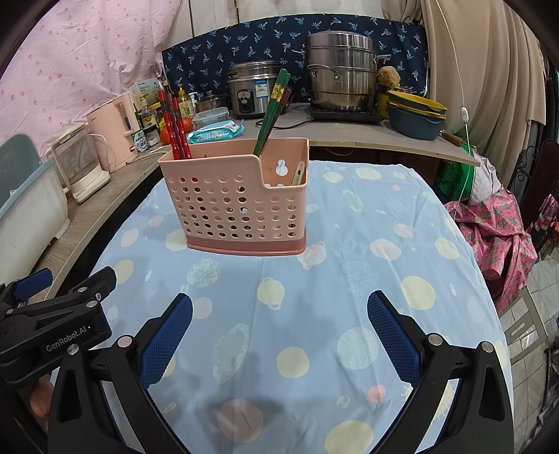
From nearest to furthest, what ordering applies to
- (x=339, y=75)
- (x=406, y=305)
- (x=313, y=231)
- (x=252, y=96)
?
(x=406, y=305), (x=313, y=231), (x=339, y=75), (x=252, y=96)

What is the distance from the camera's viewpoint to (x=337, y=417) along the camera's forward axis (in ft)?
0.48

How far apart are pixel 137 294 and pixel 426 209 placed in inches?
20.74

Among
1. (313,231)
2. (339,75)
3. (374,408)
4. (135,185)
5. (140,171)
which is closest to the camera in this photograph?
(374,408)

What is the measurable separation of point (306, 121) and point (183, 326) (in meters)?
0.78

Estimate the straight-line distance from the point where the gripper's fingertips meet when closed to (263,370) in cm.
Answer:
12.2

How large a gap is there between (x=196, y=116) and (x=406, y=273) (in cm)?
92.2

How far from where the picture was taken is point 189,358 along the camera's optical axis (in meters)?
0.20

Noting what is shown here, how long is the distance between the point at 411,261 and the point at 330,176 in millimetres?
260

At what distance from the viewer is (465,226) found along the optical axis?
631mm

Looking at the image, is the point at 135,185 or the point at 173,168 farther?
the point at 135,185

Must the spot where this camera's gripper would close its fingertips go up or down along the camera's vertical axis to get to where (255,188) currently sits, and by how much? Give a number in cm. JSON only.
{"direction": "up", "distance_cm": 8.8}

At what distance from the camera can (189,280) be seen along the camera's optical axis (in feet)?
0.91

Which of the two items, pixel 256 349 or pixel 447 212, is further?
pixel 447 212

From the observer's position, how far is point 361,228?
0.33 meters

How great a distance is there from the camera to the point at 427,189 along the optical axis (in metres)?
0.41

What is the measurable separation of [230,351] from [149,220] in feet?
1.02

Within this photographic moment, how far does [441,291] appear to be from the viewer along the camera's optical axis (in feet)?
0.75

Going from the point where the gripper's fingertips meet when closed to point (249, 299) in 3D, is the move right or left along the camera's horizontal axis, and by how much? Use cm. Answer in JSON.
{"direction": "left", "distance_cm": 4.0}

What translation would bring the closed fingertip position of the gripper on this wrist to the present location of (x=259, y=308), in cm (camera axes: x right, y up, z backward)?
(-2.6, -5.0, -11.6)

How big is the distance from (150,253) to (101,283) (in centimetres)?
23.1

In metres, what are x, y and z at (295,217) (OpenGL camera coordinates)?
(0.018, 0.022, -0.268)

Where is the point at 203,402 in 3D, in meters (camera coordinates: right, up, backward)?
(-0.081, -0.174, -0.163)

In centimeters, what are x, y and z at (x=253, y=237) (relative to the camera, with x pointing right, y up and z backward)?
(-3.6, -0.3, -28.9)

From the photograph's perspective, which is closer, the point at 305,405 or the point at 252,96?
the point at 305,405

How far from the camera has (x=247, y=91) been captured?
28.74 inches

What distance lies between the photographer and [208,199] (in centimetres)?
25.5
